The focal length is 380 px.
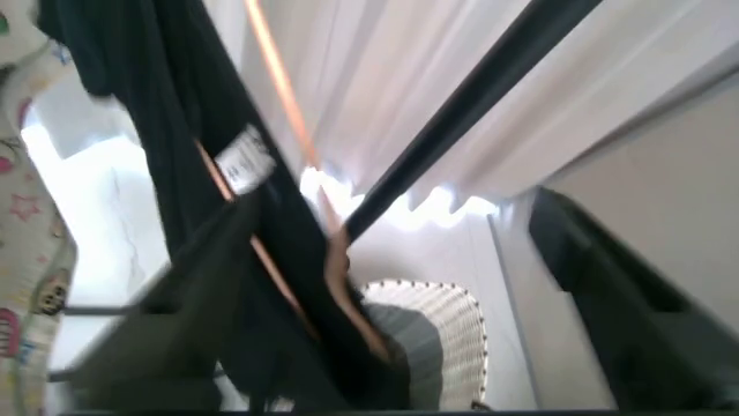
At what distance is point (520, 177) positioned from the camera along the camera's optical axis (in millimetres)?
1255

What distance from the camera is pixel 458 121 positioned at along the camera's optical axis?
0.670 feet

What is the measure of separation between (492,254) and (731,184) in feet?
2.36

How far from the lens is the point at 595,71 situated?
33.06 inches

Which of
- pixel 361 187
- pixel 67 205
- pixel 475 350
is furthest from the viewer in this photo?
pixel 361 187

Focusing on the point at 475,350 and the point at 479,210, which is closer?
the point at 475,350

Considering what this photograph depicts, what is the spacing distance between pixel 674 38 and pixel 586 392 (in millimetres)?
961

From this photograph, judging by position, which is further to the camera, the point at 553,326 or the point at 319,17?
the point at 553,326

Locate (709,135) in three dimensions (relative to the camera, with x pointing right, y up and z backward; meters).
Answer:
(0.824, 0.174, -0.878)

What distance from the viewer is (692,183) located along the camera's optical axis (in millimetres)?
898

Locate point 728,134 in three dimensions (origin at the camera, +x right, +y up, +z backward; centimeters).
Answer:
(83.9, 17.1, -84.9)

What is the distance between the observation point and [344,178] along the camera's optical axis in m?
1.31

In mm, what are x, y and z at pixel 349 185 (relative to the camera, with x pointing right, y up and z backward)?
(-58, 80, -1307)

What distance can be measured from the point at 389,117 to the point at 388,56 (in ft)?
0.69

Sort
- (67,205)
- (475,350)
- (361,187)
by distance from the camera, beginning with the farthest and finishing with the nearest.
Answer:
(361,187) → (67,205) → (475,350)

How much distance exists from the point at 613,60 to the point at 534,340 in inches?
36.06

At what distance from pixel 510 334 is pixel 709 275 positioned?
0.62m

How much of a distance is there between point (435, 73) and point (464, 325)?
0.60 meters

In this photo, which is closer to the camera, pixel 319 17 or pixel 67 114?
pixel 319 17

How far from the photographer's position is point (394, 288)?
82.4 cm

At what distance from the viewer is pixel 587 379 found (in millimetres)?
1096

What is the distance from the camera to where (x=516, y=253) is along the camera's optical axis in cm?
137.6

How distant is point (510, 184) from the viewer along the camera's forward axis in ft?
4.29
